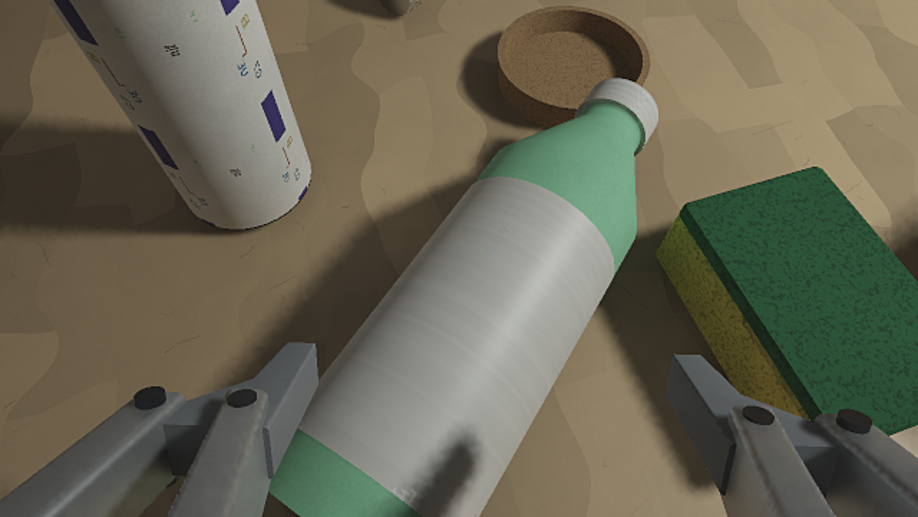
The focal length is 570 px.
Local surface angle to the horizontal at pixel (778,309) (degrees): 0°
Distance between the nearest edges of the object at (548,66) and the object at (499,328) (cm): 1 centimeter
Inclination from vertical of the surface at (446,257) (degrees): 62°
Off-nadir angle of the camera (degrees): 31°
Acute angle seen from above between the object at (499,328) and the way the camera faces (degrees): 32°
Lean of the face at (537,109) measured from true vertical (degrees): 5°
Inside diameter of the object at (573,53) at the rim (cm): 6 centimeters
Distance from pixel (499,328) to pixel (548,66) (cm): 17 centimeters
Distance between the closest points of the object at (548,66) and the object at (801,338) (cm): 7 centimeters
